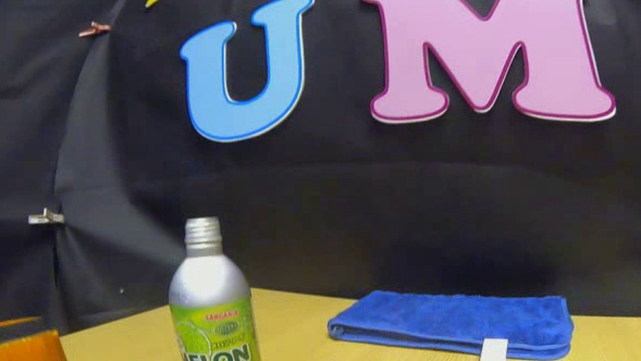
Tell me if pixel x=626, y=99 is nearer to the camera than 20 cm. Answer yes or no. no
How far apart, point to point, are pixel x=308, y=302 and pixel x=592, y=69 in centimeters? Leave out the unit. 70.2
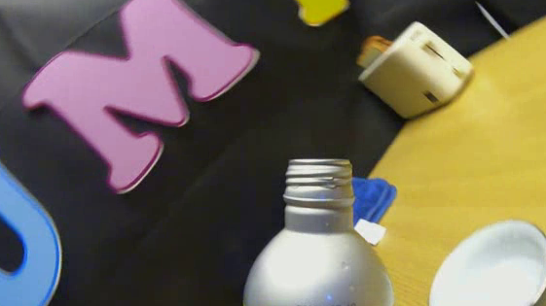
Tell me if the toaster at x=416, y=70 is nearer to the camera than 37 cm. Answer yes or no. no
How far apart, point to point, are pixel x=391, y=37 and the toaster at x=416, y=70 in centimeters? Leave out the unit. 14.6
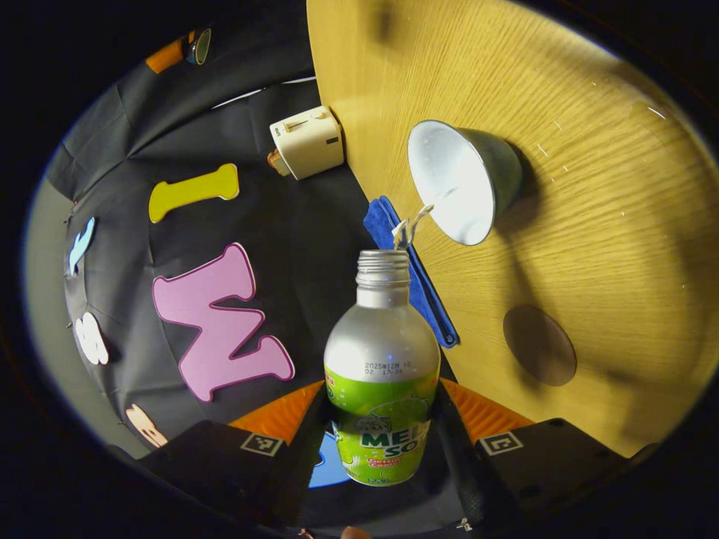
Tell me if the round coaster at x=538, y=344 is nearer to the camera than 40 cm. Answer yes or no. yes
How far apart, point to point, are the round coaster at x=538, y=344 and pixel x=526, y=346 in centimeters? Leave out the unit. 2.4
